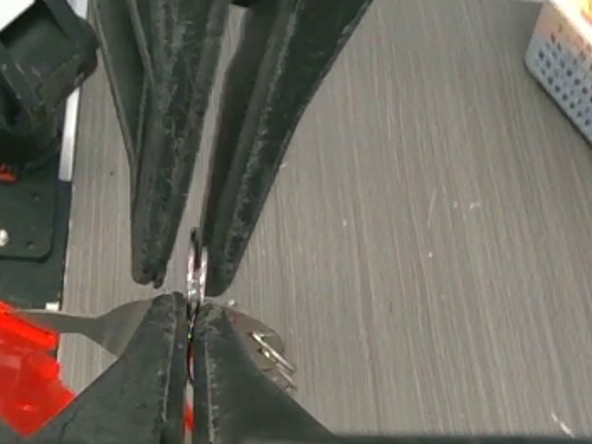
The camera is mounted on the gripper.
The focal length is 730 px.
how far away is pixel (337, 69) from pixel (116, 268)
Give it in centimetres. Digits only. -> 27.7
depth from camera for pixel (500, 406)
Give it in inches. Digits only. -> 22.0
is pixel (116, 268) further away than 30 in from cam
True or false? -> false
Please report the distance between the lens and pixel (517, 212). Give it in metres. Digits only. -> 0.644
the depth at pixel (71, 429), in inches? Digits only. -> 3.1
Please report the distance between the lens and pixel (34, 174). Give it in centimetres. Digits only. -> 52.9
